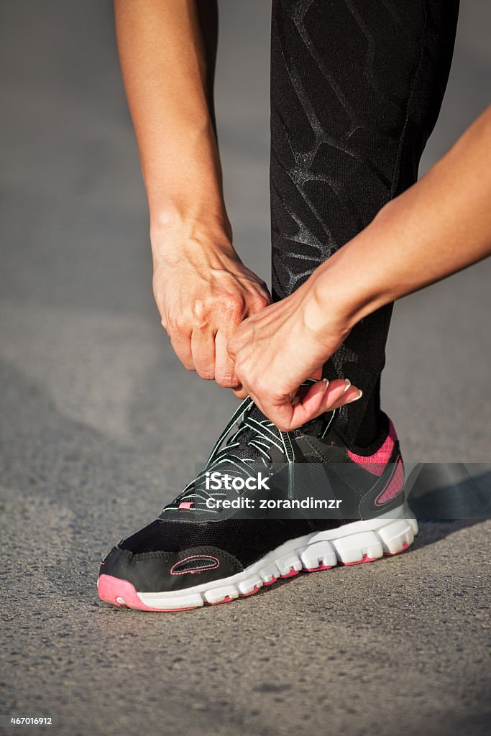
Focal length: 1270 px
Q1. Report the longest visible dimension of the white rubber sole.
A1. 24.7 cm

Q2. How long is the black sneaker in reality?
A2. 24.8 cm

